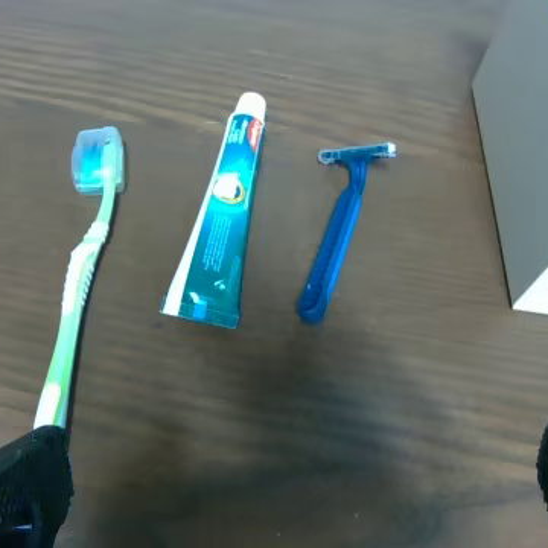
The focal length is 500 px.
Counting only the direction the gripper points, the blue razor is ahead of the jaw tips by 21.6 centimetres.
Measured along the approach axis, the fingertips are short of the green toothbrush by 18.7 centimetres.
Looking through the camera, the toothpaste tube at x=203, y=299 is about 21.9 centimetres away.
Measured sideways from the fingers, the position of the blue razor is 3.5 centimetres right.
